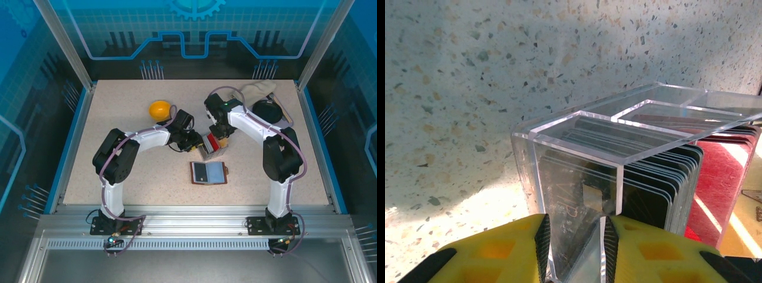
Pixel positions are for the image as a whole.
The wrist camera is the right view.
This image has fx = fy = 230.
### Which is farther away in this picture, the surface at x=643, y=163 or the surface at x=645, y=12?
the surface at x=645, y=12

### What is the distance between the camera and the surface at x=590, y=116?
4.1 inches

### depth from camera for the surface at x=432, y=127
3.1 inches

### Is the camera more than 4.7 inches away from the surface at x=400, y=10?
nope

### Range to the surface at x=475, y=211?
4.0 inches

